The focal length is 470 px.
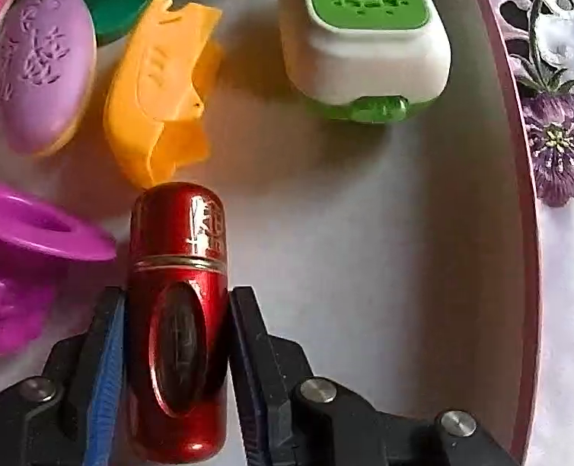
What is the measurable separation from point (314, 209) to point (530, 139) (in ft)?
0.294

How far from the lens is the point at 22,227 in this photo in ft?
0.326

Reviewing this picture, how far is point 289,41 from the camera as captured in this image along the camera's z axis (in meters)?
0.127

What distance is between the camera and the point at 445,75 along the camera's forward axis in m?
0.125

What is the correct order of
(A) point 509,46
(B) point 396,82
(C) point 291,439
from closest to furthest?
(C) point 291,439 < (B) point 396,82 < (A) point 509,46

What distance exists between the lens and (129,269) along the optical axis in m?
0.110

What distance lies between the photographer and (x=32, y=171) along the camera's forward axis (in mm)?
143

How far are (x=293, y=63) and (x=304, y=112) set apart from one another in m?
0.030

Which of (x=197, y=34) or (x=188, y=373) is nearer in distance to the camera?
(x=188, y=373)

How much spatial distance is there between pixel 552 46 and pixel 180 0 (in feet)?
0.547

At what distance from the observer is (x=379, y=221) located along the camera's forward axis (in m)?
0.142

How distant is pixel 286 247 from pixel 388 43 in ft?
0.212

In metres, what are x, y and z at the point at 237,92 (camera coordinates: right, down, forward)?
(-0.016, -0.048, 0.156)

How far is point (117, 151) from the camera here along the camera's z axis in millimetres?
121

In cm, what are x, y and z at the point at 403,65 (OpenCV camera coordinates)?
(3.3, -4.3, 11.9)

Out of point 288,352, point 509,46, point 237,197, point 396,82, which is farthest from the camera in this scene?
point 509,46

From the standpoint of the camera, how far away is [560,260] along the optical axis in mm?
142

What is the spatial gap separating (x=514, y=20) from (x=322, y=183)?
129 mm

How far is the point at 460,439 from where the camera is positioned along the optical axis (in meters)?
0.073

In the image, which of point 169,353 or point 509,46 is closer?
point 169,353

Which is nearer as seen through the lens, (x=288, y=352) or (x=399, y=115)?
(x=288, y=352)

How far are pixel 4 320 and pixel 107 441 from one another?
0.051 m

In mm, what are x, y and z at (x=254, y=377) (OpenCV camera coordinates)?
(-5, 28, 89)
